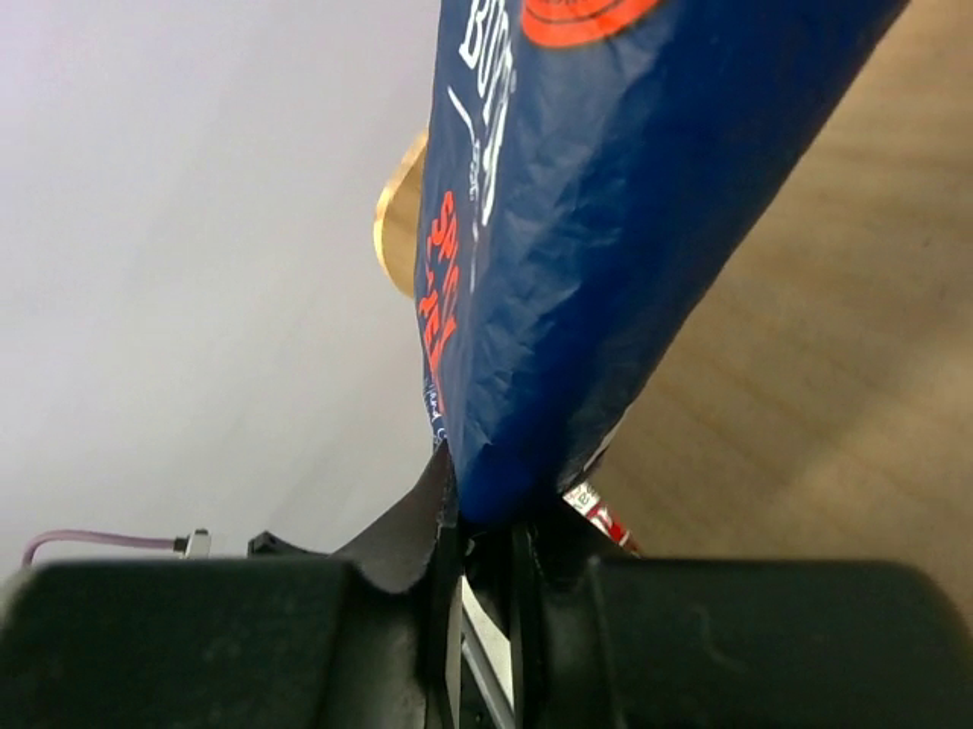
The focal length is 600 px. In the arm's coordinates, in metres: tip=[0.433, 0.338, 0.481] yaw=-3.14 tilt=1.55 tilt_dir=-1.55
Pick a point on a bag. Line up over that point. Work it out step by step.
Bag: pixel (616, 137)
Going straight down, the gripper lands at: (587, 501)
Offset right in the image ≈ 0.078 m
Offset up in the image ≈ -0.023 m, after correcting for the viewing angle (in raw pixels, the point is above the landing spot)
Image right, in the arm's axes = (cos(yaw), sin(yaw)) = (cos(-3.14), sin(-3.14)) = (-1.000, -0.002)
Image up, in the arm's axes = (-sin(yaw), cos(yaw)) = (0.002, -1.000)
Move = offset right × image right + offset up × image up = 0.078 × (-1.000, -0.002) + (-0.023) × (0.002, -1.000) = (-0.078, 0.023) m
Target = tip + move = (0.433, 0.338) + (-0.078, 0.023) = (0.355, 0.361) m
Length of the move = √((-0.078)² + 0.023²) = 0.081 m
Lined up already (within 0.02 m)? 0.081 ≥ 0.02, so no
